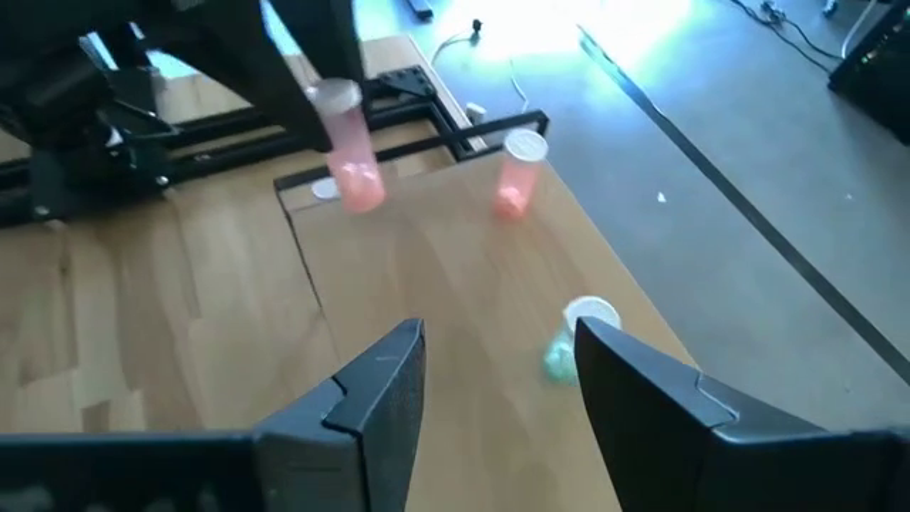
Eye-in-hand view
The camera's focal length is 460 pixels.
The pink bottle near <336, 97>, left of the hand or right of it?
left
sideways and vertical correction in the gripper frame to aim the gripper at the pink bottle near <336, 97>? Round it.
left 7 centimetres / up 5 centimetres
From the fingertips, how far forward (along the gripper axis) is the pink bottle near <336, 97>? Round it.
about 12 centimetres
